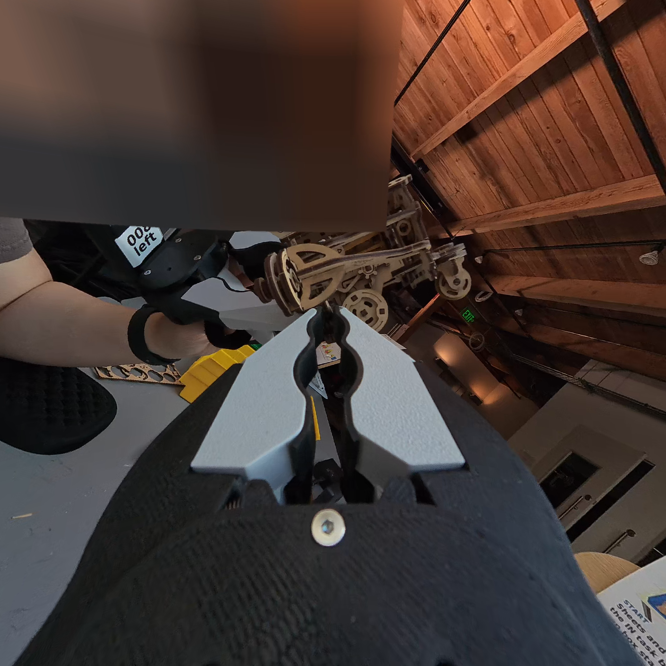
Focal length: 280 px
which nearer the grey table near (54, 504) or the yellow block near (212, 364)	grey table
the model near (360, 274) camera depth (m)	0.15
est. distance the spot at pixel (470, 58) to the yellow block near (212, 364) (m)	3.40
the punched wooden sheet near (137, 373) depth (m)	0.49
closest between the spot at pixel (306, 274) and the spot at pixel (470, 58)	spot at pixel (306, 274)
the spot at pixel (633, 296)-the spot at pixel (32, 502) closer to camera	spot at pixel (32, 502)
